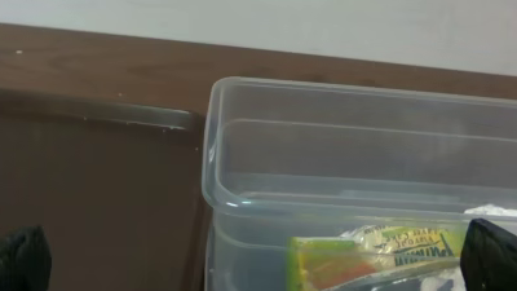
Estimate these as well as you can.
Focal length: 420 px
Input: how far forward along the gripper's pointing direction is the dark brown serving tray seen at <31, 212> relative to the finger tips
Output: Still 17.3 cm.
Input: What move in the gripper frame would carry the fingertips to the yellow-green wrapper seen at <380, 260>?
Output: Measured from the fingertips in gripper coordinates, the yellow-green wrapper seen at <380, 260> lies 8.6 cm right, 13.2 cm down and 13.3 cm forward.
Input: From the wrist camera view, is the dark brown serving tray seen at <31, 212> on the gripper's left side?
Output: yes
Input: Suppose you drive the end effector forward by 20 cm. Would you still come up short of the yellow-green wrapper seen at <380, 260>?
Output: no
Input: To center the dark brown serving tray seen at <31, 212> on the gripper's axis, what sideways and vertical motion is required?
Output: Move the gripper 16.0 cm left and 12.8 cm down.
